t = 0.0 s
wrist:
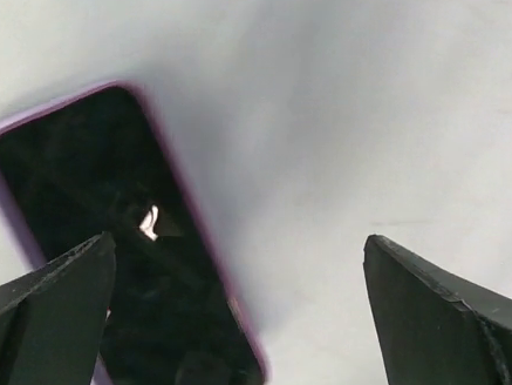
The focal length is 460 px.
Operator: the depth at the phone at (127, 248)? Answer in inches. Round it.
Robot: Its depth is about 8 inches.
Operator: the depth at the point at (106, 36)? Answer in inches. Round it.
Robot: 7 inches.
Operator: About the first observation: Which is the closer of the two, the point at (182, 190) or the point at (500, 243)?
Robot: Should be the point at (182, 190).
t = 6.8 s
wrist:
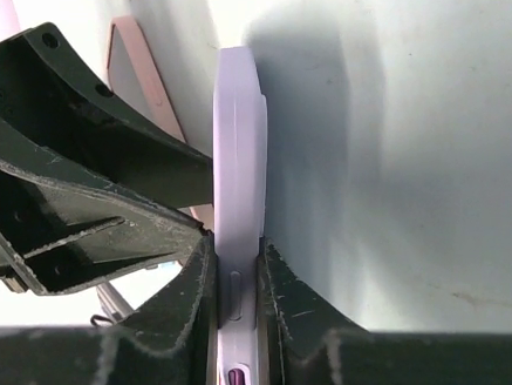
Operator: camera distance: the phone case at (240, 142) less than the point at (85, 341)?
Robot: no
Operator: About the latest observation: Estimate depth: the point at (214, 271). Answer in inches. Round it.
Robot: Approximately 5 inches.
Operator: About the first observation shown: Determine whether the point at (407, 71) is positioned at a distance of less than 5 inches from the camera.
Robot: no
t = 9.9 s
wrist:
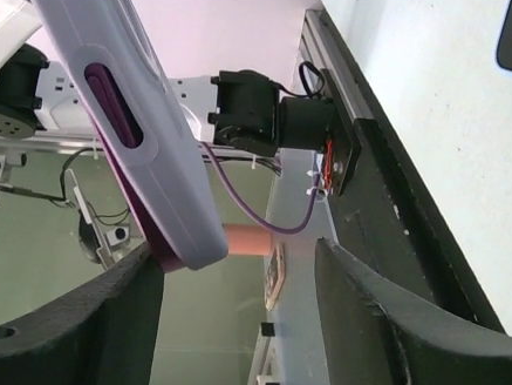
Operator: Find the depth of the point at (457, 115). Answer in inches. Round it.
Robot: The point at (457, 115) sits about 12 inches away.
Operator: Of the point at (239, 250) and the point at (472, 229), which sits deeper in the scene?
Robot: The point at (239, 250), it's more distant.
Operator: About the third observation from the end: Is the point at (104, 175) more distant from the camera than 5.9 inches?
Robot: yes
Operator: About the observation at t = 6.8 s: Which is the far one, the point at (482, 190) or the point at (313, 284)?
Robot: The farther one is the point at (313, 284).
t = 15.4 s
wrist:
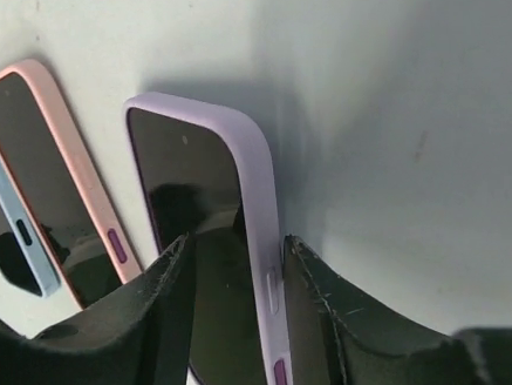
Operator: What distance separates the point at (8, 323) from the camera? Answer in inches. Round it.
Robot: Looks like 18 inches.
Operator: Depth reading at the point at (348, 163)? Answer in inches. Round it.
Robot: I'd estimate 5 inches.
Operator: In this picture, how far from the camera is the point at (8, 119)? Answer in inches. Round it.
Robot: The point at (8, 119) sits about 9 inches away.
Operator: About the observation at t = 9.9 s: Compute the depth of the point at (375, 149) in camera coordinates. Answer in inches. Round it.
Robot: The camera is 17 inches from the point at (375, 149).
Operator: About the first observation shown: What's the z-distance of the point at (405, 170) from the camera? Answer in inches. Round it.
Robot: I'd estimate 8 inches.
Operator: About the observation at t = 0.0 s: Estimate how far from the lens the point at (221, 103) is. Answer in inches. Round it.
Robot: The point at (221, 103) sits about 8 inches away.
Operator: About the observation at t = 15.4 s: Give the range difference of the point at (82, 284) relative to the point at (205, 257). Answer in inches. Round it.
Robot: I'd say 4 inches.
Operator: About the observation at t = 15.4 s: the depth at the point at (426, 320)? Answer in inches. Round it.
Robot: Roughly 6 inches.
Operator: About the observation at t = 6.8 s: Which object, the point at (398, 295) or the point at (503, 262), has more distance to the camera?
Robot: The more distant is the point at (398, 295).
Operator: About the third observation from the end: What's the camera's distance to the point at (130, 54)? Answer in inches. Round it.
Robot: About 10 inches from the camera.
